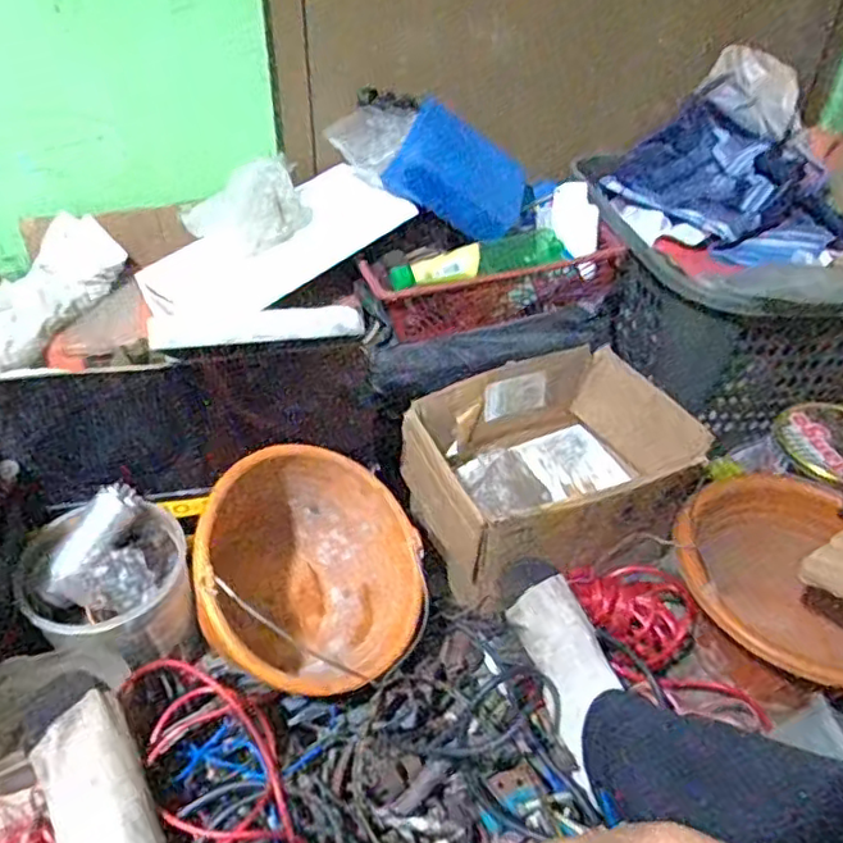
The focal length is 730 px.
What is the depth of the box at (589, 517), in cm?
89.8
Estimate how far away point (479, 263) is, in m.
0.909
